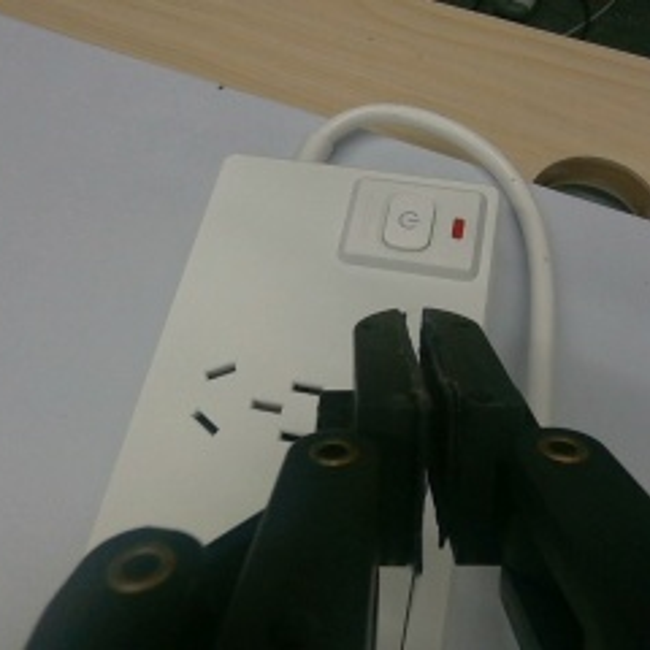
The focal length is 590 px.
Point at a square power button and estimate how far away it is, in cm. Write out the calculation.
Pixel: (413, 228)
Endpoints: (349, 218), (480, 236)
Span in the image = sqrt((480 - 349)**2 + (236 - 218)**2) = 132 px
Real span ~ 3.7 cm
Distance from the camera = focal length * real span / span in the image = 590 * 3.7 / 132 = 16.5 cm
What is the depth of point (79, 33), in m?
0.274
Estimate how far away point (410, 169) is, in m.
0.203
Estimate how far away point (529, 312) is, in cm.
17.7
